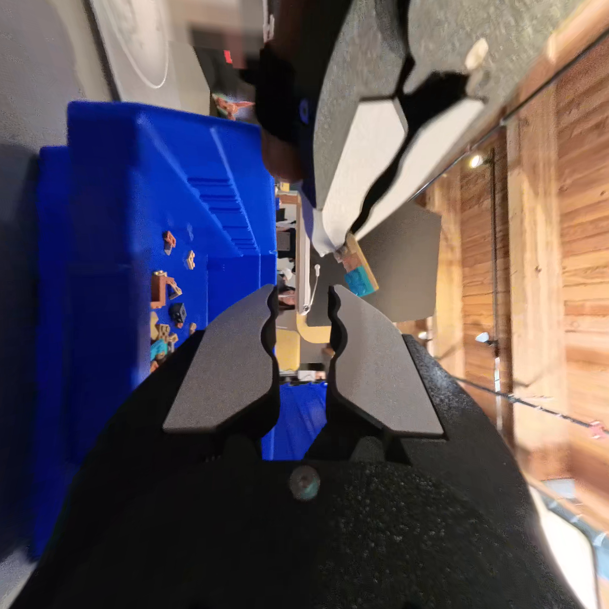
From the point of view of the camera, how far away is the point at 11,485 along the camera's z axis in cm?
10.4

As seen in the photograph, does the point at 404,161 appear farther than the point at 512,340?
No

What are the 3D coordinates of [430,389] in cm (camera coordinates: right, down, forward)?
(3.7, 2.5, 7.4)

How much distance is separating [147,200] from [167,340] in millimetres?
140

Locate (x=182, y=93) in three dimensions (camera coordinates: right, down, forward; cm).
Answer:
(-13.3, -23.0, 27.8)

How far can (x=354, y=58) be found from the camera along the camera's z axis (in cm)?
6.1

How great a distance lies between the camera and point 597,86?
2031mm

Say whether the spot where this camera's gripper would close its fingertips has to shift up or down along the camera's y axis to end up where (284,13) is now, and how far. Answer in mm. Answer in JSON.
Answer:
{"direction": "up", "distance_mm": 71}

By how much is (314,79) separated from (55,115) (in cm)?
14.0

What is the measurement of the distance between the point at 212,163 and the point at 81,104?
5.3cm

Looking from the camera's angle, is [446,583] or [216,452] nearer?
[446,583]

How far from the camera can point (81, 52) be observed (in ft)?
0.451

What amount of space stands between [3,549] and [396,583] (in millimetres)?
156

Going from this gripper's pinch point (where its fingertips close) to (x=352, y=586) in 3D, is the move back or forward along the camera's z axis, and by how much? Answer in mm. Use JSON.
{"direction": "back", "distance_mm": 106}

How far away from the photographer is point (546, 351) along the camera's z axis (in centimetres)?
223.7

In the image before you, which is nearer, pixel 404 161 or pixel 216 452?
pixel 216 452

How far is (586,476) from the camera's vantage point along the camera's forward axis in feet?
6.879

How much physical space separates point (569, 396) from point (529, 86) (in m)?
2.780

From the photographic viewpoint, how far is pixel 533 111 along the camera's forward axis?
231.3cm

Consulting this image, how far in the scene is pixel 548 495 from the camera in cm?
169.5

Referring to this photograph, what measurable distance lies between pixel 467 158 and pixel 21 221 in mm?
4459

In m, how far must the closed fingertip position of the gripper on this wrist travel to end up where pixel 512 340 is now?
2.948

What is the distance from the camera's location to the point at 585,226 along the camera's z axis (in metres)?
2.103

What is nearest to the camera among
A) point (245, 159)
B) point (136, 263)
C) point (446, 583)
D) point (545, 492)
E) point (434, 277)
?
point (446, 583)

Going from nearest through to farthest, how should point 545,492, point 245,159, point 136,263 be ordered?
point 136,263 → point 245,159 → point 545,492

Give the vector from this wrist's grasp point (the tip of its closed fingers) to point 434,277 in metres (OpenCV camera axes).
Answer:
(0.362, -0.067, 0.568)

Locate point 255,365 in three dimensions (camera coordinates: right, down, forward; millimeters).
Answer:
(-15, 19, 80)
